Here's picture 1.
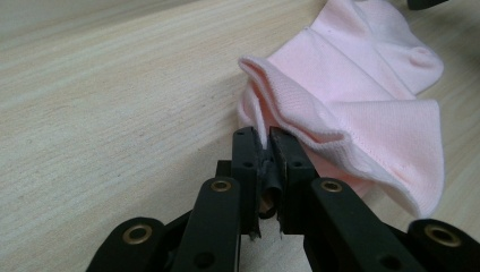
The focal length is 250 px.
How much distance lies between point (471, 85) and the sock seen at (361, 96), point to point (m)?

0.129

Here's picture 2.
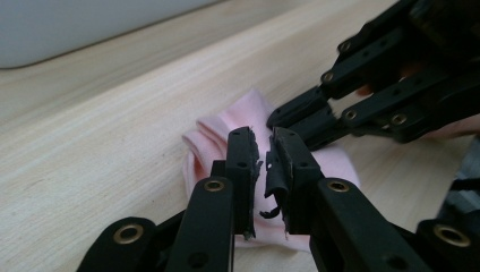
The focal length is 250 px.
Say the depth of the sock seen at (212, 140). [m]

0.149

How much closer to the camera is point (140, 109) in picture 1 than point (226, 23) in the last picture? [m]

0.118

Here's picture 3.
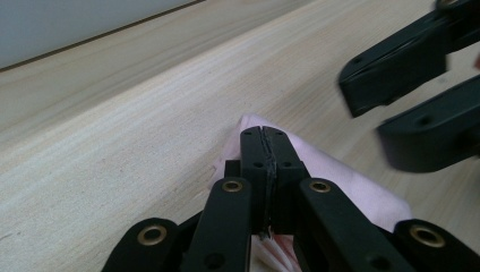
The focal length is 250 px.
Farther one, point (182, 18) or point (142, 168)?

point (182, 18)

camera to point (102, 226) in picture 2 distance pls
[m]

0.126

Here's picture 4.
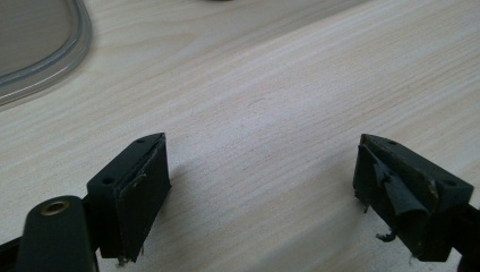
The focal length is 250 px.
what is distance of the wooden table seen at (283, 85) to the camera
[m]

0.126

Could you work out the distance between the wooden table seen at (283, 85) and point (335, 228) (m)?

0.071

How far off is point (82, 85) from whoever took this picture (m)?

0.128

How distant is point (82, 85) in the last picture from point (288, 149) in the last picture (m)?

0.111

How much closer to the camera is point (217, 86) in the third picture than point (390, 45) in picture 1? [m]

0.024

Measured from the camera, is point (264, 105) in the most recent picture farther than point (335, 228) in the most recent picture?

Yep.

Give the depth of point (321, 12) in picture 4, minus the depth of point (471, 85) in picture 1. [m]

-0.033

